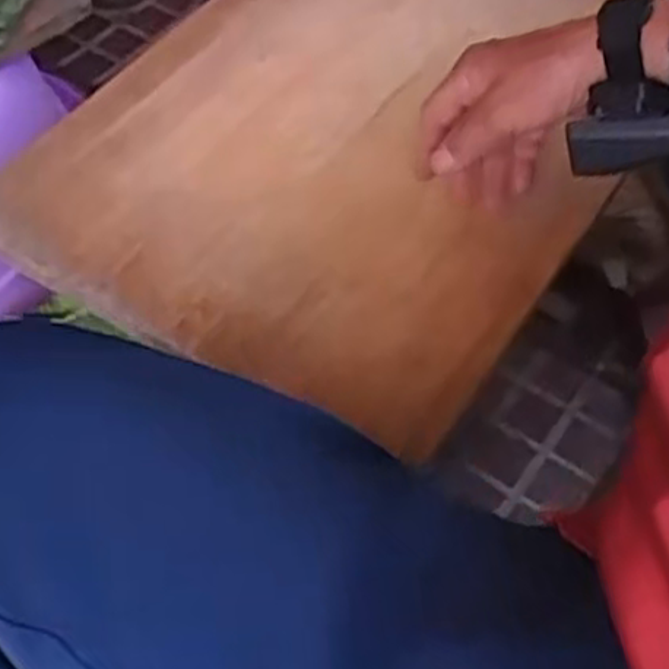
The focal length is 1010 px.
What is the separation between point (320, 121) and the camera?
68.2 centimetres

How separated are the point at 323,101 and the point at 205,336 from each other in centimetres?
20.3

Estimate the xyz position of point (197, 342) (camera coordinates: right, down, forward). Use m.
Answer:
(-0.078, 0.004, 0.588)

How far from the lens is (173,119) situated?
666mm

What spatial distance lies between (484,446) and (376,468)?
0.468 m

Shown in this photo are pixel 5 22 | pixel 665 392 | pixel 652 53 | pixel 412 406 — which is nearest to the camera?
pixel 665 392

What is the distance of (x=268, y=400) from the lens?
40.2 cm

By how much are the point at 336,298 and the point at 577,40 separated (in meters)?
0.202

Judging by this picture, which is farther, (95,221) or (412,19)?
(412,19)

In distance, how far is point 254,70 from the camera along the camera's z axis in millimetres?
695

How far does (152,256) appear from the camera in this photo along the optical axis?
617mm

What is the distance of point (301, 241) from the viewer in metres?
0.621

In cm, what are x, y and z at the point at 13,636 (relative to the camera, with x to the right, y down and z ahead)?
(-9.7, 9.1, 31.7)

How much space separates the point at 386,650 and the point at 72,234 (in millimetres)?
390

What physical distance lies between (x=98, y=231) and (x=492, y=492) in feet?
1.282

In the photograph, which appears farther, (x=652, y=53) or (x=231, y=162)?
(x=231, y=162)

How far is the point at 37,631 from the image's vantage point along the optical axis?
31.7 cm

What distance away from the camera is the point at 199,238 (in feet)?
2.039

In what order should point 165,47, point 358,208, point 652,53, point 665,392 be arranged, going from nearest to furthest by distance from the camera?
point 665,392
point 652,53
point 358,208
point 165,47

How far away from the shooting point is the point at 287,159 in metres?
0.659

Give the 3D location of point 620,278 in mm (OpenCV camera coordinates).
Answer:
(248, -49, 868)

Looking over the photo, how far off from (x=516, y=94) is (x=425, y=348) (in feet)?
0.505

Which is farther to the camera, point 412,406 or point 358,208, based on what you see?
point 358,208
